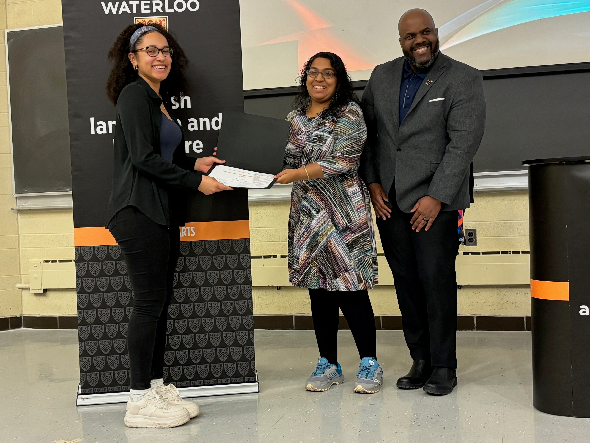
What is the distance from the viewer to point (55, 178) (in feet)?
13.6

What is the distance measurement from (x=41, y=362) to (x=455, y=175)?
2.65 metres

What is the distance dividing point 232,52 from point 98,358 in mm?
1568

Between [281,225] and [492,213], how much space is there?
1.43m

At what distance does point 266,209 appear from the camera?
390 cm

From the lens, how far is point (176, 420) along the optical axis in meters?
2.16

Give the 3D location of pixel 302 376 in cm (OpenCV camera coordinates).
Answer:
(4, 80, 279)

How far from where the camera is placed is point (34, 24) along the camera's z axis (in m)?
4.17

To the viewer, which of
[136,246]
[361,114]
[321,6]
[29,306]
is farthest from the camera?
[29,306]

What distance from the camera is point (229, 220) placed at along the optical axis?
2559mm

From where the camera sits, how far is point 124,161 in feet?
7.05

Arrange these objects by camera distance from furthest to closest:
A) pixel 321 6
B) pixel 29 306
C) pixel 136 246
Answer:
pixel 29 306, pixel 321 6, pixel 136 246

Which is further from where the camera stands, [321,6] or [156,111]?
[321,6]

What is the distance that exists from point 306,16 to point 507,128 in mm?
1521

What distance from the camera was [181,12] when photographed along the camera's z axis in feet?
8.14

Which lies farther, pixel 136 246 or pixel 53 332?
pixel 53 332

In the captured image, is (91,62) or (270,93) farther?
(270,93)

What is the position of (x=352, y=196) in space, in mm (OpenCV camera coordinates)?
(266, -117, 2512)

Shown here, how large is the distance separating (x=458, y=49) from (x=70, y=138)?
2.43 m

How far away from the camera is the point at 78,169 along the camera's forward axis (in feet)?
8.15

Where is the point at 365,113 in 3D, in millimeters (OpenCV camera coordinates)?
(339, -521, 2627)

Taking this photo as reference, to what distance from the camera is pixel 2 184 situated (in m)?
4.22

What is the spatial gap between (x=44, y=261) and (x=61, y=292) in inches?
10.9
